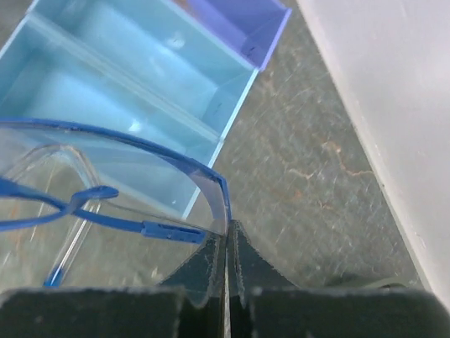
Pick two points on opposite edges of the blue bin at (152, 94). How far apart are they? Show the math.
Physical size ≈ 17.8 cm
Opposite edges: (14, 34), (248, 88)
Apparent size = √((248 − 14)² + (88 − 34)²) = 240 px
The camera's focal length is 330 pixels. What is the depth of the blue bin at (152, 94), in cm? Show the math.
Depth = focal length × physical size / apparent size = 330 × 17.8 / 240 = 24.5 cm
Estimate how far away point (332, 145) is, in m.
0.447
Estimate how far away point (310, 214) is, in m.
0.430
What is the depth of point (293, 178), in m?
0.416
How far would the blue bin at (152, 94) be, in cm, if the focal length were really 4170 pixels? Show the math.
Depth = focal length × physical size / apparent size = 4170 × 17.8 / 240 = 309.3 cm
